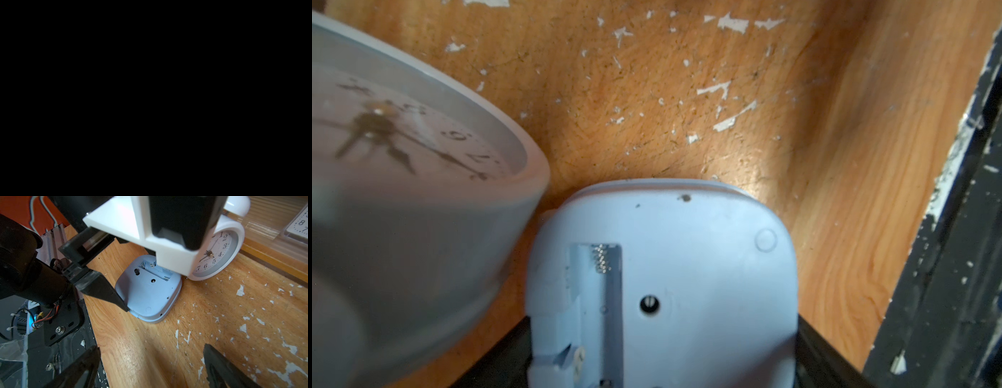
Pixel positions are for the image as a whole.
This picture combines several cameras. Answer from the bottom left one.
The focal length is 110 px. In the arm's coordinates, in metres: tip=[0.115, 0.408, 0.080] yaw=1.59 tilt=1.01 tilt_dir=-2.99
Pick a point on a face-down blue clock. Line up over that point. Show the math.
Face-down blue clock: pixel (150, 296)
Where the gripper would land: (161, 353)
Error right in the image ~ -0.006 m
Error up in the image ~ 0.060 m
Image right, in the arm's axes = (cos(yaw), sin(yaw)) = (cos(1.59), sin(1.59)) = (-0.019, 1.000)
Image up, in the arm's axes = (-sin(yaw), cos(yaw)) = (-1.000, -0.019)
Move = error right * image right + error up * image up = -0.006 * (-0.019, 1.000) + 0.060 * (-1.000, -0.019) = (-0.060, -0.007) m
Target = tip + move = (0.115, 0.408) + (-0.060, -0.007) = (0.055, 0.401) m
Length of the move = sqrt((-0.060)**2 + (-0.007)**2) = 0.060 m
Lined up already (within 0.02 m)? 0.060 >= 0.02, so no
